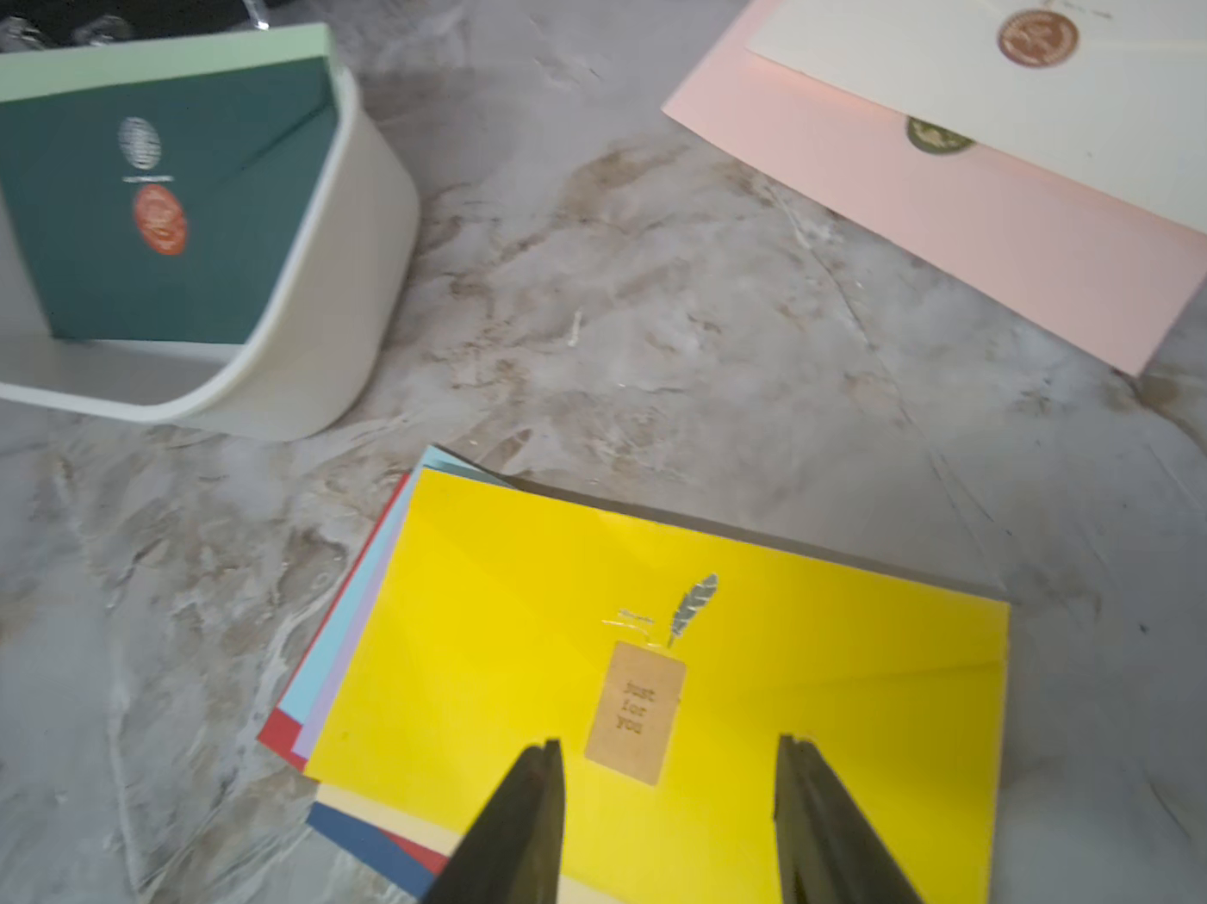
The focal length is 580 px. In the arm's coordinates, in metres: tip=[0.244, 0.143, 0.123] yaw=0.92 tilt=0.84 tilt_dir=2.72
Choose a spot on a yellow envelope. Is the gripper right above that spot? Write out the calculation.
Yellow envelope: pixel (749, 645)
Spot straight below the gripper: (748, 721)
Error right in the image ~ 0.002 m
Error up in the image ~ 0.023 m
Image right, in the arm's axes = (cos(yaw), sin(yaw)) = (cos(0.92), sin(0.92)) = (0.606, 0.796)
Image up, in the arm's axes = (-sin(yaw), cos(yaw)) = (-0.796, 0.606)
Move = error right * image right + error up * image up = 0.002 * (0.606, 0.796) + 0.023 * (-0.796, 0.606) = (-0.017, 0.016) m
Goal = tip + move = (0.244, 0.143) + (-0.017, 0.016) = (0.227, 0.159) m
Distance to move = sqrt((-0.017)**2 + 0.016**2) = 0.023 m
Lined up (within 0.02 m)? 0.023 >= 0.02, so no
